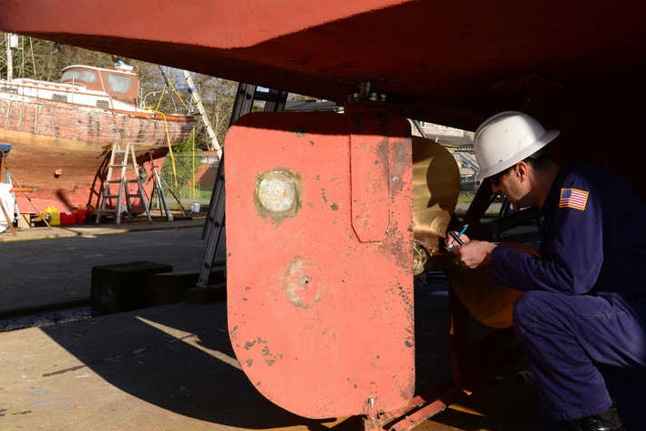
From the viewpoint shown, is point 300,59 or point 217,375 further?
point 217,375

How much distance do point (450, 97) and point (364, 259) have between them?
1016 millimetres

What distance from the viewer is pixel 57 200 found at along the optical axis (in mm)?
16549

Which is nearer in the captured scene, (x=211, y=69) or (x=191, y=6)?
(x=191, y=6)

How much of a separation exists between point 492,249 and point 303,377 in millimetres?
765

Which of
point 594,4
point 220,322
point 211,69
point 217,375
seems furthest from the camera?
point 220,322

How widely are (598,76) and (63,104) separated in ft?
48.6

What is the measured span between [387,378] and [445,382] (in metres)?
0.61

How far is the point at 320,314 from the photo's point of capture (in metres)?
2.35

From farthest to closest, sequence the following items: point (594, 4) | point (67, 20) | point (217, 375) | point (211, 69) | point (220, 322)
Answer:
point (220, 322) → point (217, 375) → point (211, 69) → point (67, 20) → point (594, 4)

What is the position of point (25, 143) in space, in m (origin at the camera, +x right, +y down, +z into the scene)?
(-6.49, -1.57, 15.23)

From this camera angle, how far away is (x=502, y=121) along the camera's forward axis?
7.60 feet

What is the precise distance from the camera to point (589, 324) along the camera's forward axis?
6.75 feet

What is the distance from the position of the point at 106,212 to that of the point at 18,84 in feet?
12.0

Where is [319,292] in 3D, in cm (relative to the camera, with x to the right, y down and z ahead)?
(-1, 26, 235)

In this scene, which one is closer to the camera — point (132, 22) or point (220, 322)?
point (132, 22)

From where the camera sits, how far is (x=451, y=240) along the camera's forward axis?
2.45 metres

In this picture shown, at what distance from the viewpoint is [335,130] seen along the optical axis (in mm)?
2436

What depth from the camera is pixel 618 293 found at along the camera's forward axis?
2.16 metres

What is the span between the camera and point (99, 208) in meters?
16.6

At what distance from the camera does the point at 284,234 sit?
2.35m

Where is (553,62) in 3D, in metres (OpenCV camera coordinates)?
(0.82, -0.55, 2.45)

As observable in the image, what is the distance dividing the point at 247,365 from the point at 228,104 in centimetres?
3273
